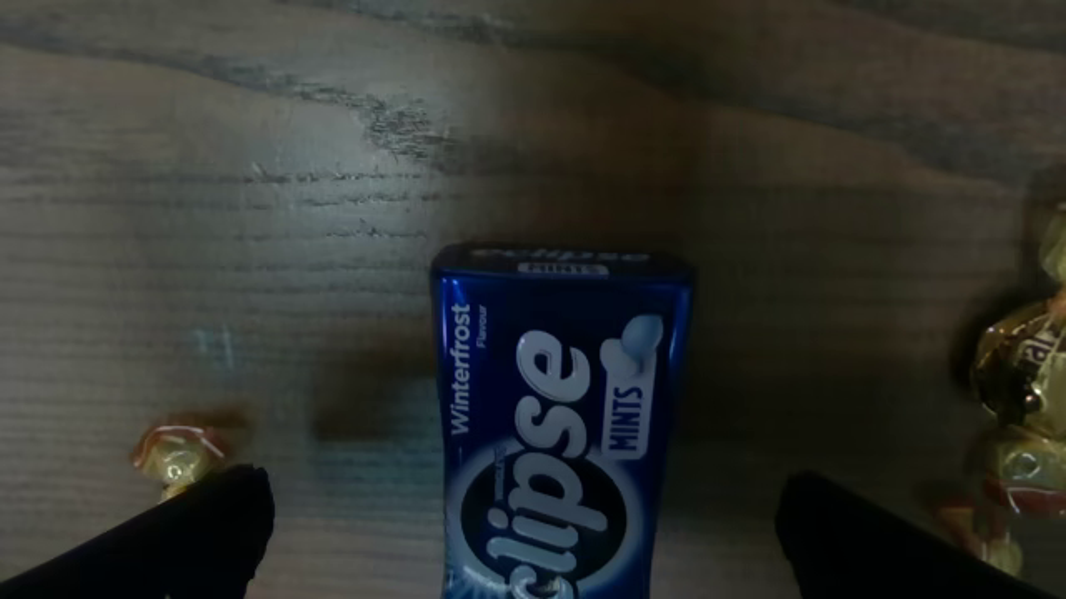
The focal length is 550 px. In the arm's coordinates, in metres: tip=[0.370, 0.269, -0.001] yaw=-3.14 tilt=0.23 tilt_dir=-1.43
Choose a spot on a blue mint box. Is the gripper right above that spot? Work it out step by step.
Blue mint box: at (563, 416)
Where the gripper would land: (531, 471)
Gap right in the image ≈ 0.005 m
Gap up in the image ≈ 0.019 m
Image right, in the arm's axes = (cos(yaw), sin(yaw)) = (cos(-3.14), sin(-3.14)) = (-1.000, -0.002)
Image up, in the arm's axes = (-sin(yaw), cos(yaw)) = (0.002, -1.000)
Move = gap right · image right + gap up · image up = 0.005 · (-1.000, -0.002) + 0.019 · (0.002, -1.000) = (-0.005, -0.019) m
Goal = tip + move = (0.370, 0.269) + (-0.005, -0.019) = (0.365, 0.250) m
Distance to move = √((-0.005)² + (-0.019)²) = 0.01965 m
Lined up (within 0.02 m)? 0.01965 < 0.02, so yes
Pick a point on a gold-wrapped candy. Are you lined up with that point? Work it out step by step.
Gold-wrapped candy: at (180, 456)
Where the gripper would land: (531, 471)
Gap right in the image ≈ -0.070 m
Gap up in the image ≈ -0.004 m
Image right, in the arm's axes = (cos(yaw), sin(yaw)) = (cos(-3.14), sin(-3.14)) = (-1.000, -0.002)
Image up, in the arm's axes = (-sin(yaw), cos(yaw)) = (0.002, -1.000)
Move = gap right · image right + gap up · image up = -0.070 · (-1.000, -0.002) + (-0.004) · (0.002, -1.000) = (0.070, 0.004) m
Goal = tip + move = (0.370, 0.269) + (0.070, 0.004) = (0.440, 0.273) m
Distance to move = √(0.070² + 0.004²) = 0.070 m
Lined up (within 0.02 m)? 0.070 ≥ 0.02, so no
